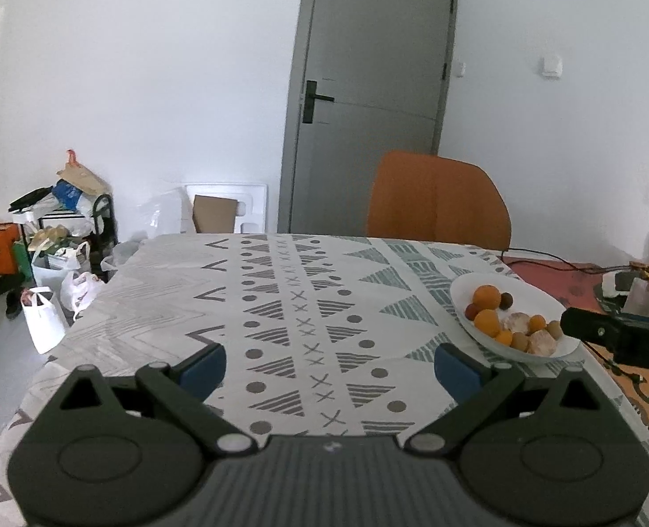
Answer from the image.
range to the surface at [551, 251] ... 98.2 cm
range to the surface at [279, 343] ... 34.7 cm
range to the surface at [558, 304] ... 40.9 cm
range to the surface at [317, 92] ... 156.1 cm
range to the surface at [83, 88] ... 128.7 cm
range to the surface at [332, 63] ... 149.9 cm
